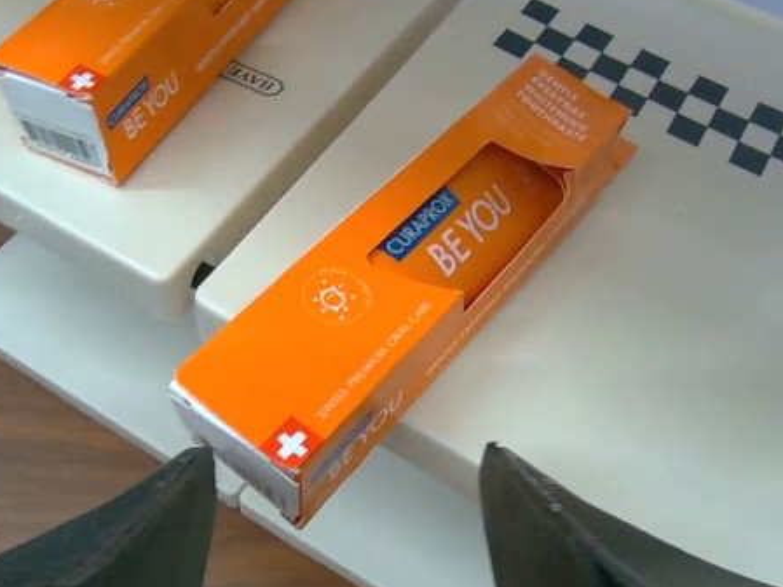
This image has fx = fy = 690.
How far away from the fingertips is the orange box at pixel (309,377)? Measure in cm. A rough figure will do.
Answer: Looks like 2 centimetres.
